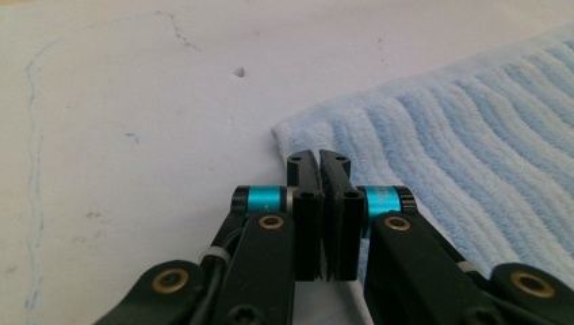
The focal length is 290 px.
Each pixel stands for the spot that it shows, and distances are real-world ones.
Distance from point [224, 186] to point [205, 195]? Approx. 0.8 centimetres
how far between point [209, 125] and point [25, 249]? Approx. 7.7 centimetres
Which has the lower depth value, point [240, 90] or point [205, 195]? Point [205, 195]
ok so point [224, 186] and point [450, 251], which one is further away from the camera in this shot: Point [224, 186]
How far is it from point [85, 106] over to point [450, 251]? Approx. 14.9 centimetres
